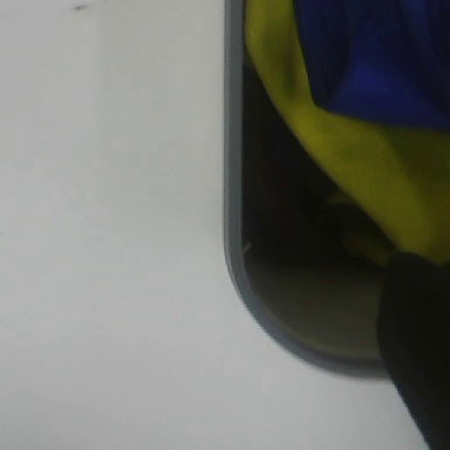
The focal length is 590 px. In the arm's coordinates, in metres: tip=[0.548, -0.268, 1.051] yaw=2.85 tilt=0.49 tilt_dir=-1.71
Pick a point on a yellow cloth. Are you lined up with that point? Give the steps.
Yellow cloth: pixel (361, 156)
Going straight down, the gripper lands at: (171, 241)
Gap right in the picture ≈ 0.112 m
Gap up in the picture ≈ 0.052 m
Picture right, in the arm's axes = (cos(yaw), sin(yaw)) = (cos(2.85), sin(2.85)) = (-0.958, 0.287)
Picture up, in the arm's axes = (-sin(yaw), cos(yaw)) = (-0.287, -0.958)
Move = gap right × picture right + gap up × picture up = 0.112 × (-0.958, 0.287) + 0.052 × (-0.287, -0.958) = (-0.122, -0.018) m
Goal = tip + move = (0.548, -0.268) + (-0.122, -0.018) = (0.426, -0.286) m
Length of the move = √((-0.122)² + (-0.018)²) = 0.123 m
Lined up (within 0.02 m)? 0.123 ≥ 0.02, so no
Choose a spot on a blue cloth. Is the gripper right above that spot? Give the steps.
Blue cloth: pixel (397, 2)
Going straight down, the gripper lands at: (171, 241)
Gap right in the picture ≈ 0.128 m
Gap up in the picture ≈ 0.137 m
Picture right, in the arm's axes = (cos(yaw), sin(yaw)) = (cos(2.85), sin(2.85)) = (-0.958, 0.287)
Picture up, in the arm's axes = (-sin(yaw), cos(yaw)) = (-0.287, -0.958)
Move = gap right × picture right + gap up × picture up = 0.128 × (-0.958, 0.287) + 0.137 × (-0.287, -0.958) = (-0.162, -0.095) m
Goal = tip + move = (0.548, -0.268) + (-0.162, -0.095) = (0.386, -0.363) m
Length of the move = √((-0.162)² + (-0.095)²) = 0.188 m
Lined up (within 0.02 m)? 0.188 ≥ 0.02, so no
